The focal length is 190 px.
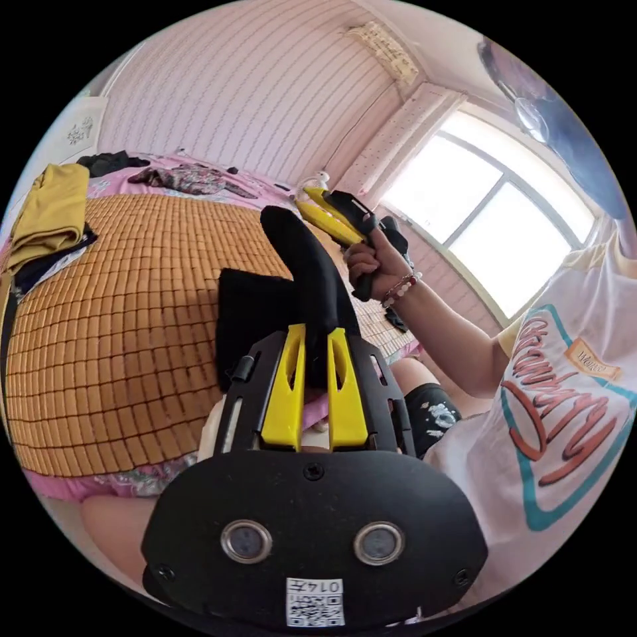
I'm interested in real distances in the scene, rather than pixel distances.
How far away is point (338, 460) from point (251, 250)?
0.586 m

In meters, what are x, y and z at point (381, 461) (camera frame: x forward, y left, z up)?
(0.048, -0.019, -0.043)

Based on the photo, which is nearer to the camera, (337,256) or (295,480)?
(295,480)

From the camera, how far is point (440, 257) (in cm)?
148.6

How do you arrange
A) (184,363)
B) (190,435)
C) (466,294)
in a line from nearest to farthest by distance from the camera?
(190,435)
(184,363)
(466,294)

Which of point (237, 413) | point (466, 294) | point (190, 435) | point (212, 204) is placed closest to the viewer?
point (237, 413)

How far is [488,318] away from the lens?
1.284 metres

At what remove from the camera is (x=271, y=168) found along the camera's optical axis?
142.9 centimetres

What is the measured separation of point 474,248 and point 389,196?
1.086 m

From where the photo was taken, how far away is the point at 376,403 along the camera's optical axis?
7.2 cm

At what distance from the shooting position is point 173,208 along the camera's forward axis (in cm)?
43.8

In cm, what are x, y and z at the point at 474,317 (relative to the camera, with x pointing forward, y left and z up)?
(136.3, -140.5, 7.1)

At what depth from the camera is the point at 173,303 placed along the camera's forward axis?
275 millimetres

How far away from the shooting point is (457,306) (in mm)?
1445

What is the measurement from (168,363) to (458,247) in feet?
7.018

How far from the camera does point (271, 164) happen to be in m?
1.388

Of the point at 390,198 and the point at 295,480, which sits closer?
the point at 295,480

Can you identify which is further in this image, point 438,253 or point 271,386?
point 438,253

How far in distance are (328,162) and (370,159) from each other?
47.3 cm

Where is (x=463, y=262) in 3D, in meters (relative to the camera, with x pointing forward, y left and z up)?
(1.429, -1.373, 0.605)

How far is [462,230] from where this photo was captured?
136.8 cm

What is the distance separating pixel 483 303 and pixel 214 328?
1.941 metres

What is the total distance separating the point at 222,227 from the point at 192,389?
1.741 ft
